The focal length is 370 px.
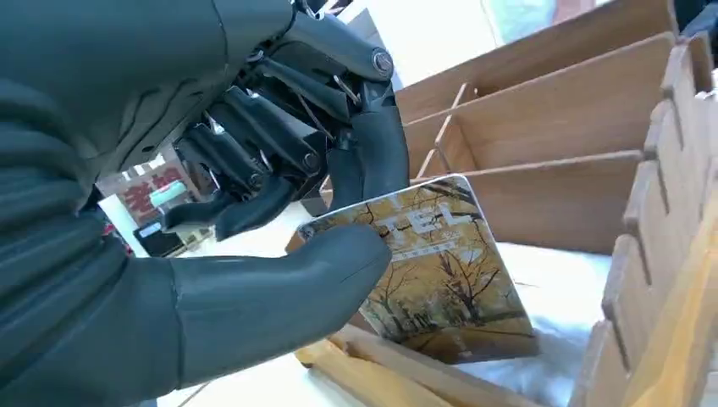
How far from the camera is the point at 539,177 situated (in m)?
0.138

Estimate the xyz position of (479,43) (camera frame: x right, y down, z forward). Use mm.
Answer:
(159, -235, 513)

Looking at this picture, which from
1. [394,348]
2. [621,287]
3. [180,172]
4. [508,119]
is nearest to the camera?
[621,287]

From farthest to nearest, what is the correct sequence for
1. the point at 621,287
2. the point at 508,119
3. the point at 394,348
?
1. the point at 508,119
2. the point at 394,348
3. the point at 621,287

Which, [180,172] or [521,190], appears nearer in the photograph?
[521,190]

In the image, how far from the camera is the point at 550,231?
14.7 cm

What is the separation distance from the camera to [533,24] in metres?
0.587

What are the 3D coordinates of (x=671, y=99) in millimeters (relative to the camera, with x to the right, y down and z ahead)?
(99, -36, 117)

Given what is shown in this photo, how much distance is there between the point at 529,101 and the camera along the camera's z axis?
174 millimetres

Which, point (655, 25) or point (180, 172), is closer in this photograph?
point (655, 25)

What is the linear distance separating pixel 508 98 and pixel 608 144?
49 millimetres

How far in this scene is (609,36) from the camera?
6.20 inches

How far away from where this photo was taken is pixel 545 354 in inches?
4.59

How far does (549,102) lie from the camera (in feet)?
0.551

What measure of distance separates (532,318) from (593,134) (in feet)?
0.298

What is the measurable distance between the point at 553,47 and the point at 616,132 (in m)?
0.053

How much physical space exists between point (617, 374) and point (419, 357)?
0.186ft

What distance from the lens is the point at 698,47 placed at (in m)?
0.139

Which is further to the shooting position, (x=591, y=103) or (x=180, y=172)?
(x=180, y=172)

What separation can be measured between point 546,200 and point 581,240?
0.020 m

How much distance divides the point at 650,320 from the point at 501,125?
0.377 ft

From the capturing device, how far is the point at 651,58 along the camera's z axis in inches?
5.32

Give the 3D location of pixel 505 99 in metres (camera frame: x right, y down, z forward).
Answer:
(0.069, -0.055, 0.182)
